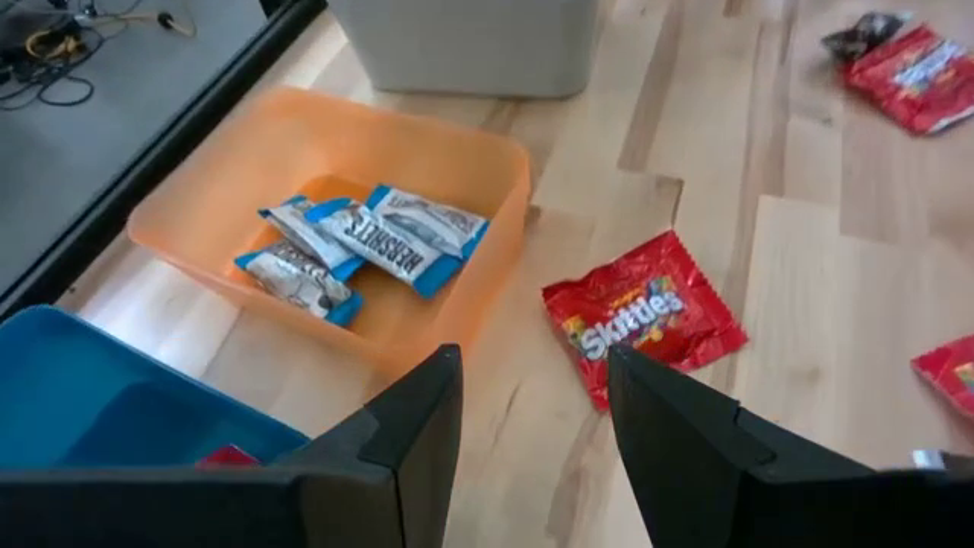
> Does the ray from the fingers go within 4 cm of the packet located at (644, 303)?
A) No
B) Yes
A
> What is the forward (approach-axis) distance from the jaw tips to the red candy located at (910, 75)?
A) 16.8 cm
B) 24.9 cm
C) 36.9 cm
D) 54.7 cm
B
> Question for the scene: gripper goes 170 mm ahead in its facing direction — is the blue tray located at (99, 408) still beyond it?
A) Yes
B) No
B
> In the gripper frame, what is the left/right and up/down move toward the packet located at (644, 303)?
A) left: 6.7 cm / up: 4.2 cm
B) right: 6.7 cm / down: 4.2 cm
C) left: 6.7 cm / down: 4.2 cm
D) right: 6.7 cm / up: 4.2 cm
B
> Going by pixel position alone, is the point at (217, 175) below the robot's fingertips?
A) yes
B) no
B
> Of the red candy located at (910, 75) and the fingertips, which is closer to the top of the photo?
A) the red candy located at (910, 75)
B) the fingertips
A
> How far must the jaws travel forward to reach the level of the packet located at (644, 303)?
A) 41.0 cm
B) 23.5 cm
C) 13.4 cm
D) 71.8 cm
C
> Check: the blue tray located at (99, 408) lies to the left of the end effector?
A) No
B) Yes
B
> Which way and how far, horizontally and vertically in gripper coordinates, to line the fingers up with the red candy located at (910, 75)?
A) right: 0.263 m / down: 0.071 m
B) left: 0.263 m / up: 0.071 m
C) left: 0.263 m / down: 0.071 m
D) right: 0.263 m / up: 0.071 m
D
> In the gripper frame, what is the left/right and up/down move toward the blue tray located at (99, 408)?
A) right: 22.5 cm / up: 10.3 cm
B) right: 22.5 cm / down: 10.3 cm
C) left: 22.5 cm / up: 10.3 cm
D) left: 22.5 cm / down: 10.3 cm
D
